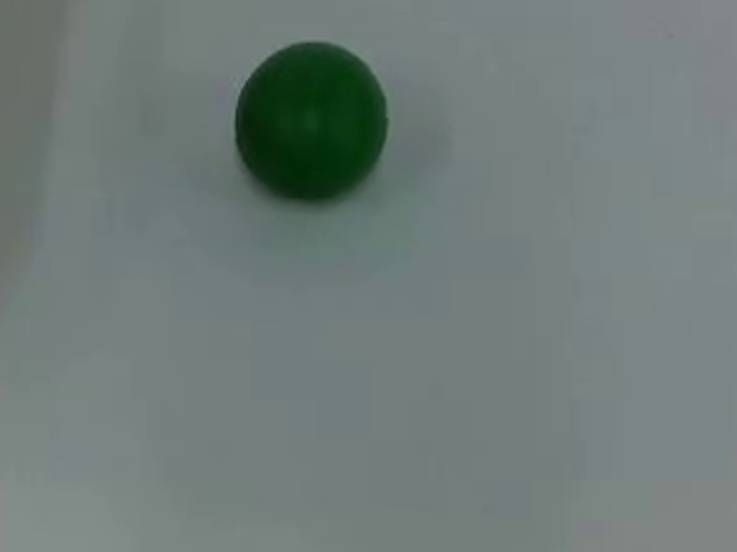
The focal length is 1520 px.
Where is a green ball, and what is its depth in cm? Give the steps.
Pixel: (314, 111)
Opposite edges: (312, 43), (312, 199)
Size in pixels = 199 - 43 = 156 px
Real size ~ 4.3 cm
Distance = focal length * real size / size in pixels = 1520 * 4.3 / 156 = 41.9 cm
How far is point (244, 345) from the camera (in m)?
0.441
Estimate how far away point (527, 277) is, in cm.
44.8
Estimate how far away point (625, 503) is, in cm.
41.8
